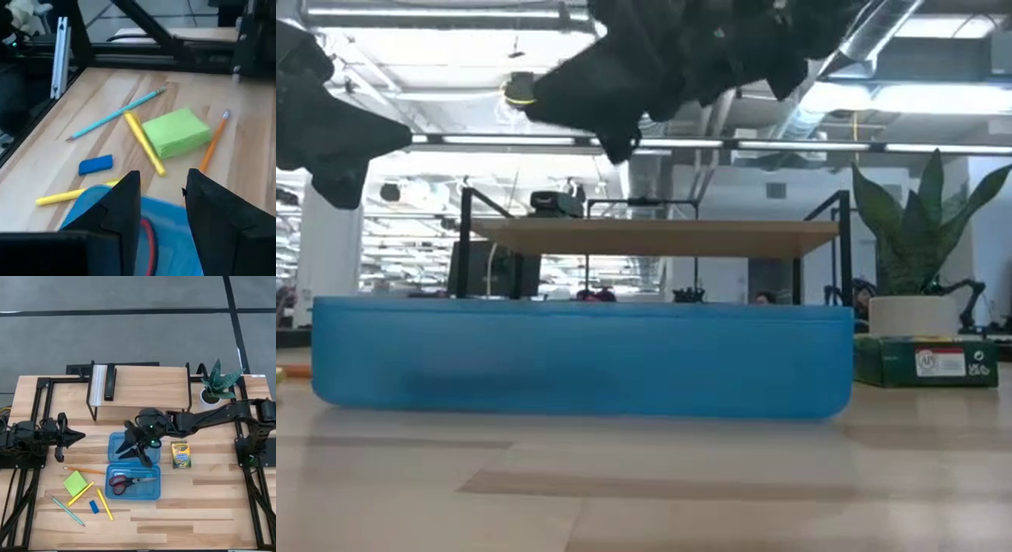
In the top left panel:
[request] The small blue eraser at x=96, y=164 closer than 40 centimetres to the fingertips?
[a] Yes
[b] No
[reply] [a]
